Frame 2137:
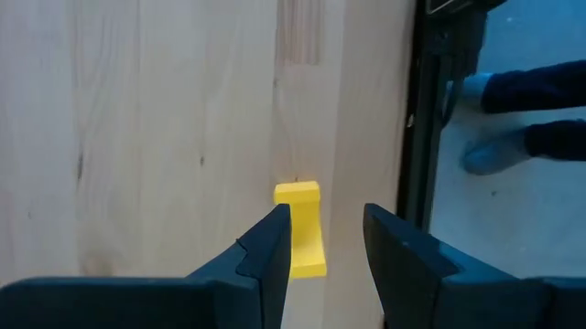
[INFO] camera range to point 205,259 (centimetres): 23.1
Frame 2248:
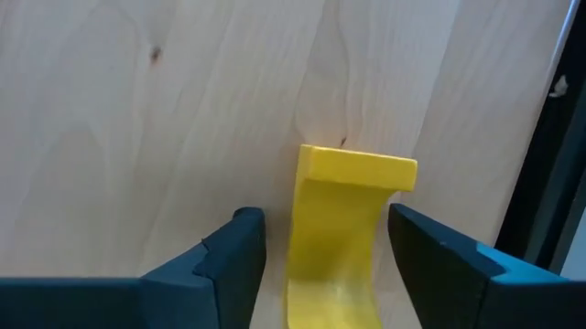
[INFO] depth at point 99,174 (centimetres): 10.4
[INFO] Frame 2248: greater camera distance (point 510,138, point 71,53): point 510,138
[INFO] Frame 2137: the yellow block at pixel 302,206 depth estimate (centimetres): 20.8
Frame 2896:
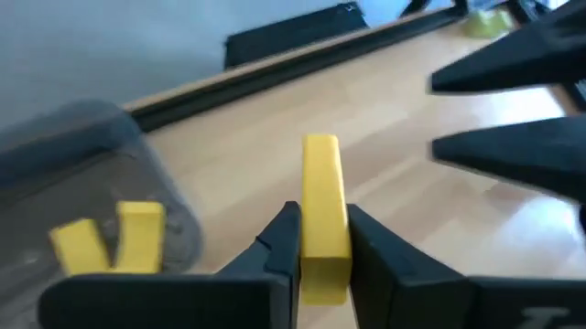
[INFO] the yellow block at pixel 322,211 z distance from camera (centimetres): 9.1
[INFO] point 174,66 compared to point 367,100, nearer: point 367,100
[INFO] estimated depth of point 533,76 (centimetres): 9.6
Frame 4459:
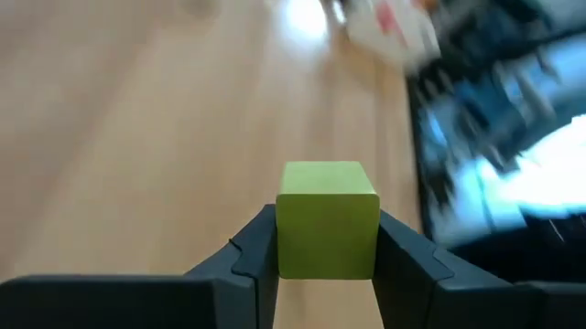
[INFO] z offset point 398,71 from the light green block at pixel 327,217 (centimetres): 64.5
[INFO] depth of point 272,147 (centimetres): 41.9
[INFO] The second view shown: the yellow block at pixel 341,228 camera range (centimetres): 9.5
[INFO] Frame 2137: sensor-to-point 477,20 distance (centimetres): 17.6
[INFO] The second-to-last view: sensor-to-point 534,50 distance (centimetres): 9.4
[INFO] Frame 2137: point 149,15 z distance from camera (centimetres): 20.6
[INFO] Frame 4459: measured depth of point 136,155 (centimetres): 31.8
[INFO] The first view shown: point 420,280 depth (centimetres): 6.5
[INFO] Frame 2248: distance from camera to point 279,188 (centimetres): 11.4
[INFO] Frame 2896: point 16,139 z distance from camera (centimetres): 20.6
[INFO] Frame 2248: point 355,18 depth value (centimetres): 11.0
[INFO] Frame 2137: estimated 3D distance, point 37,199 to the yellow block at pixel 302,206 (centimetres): 19.6
